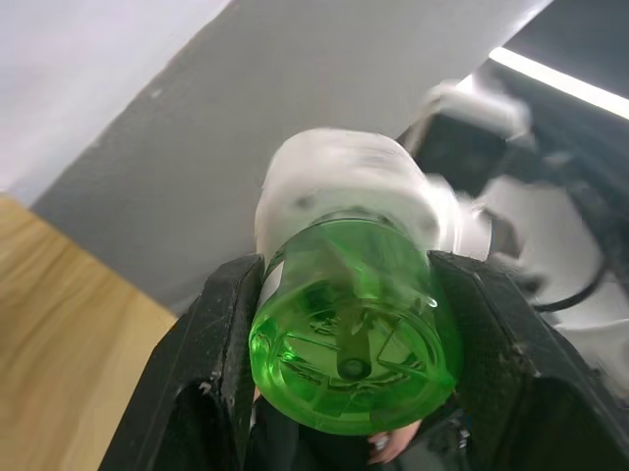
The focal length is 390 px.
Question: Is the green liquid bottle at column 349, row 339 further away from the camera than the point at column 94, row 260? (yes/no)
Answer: No.

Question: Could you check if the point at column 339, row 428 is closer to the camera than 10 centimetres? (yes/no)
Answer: Yes.

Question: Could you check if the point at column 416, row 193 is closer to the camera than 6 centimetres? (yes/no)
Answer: No.

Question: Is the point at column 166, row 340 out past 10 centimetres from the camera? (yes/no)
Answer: No.

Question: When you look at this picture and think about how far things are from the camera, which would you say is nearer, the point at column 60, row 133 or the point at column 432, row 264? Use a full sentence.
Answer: The nearer to the camera, of the point at column 60, row 133 and the point at column 432, row 264, is the point at column 432, row 264.

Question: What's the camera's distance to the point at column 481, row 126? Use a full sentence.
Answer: The photo places the point at column 481, row 126 at a depth of 17.1 centimetres.

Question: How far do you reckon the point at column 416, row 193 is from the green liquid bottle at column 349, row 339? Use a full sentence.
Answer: The distance of the point at column 416, row 193 from the green liquid bottle at column 349, row 339 is about 4.6 centimetres.

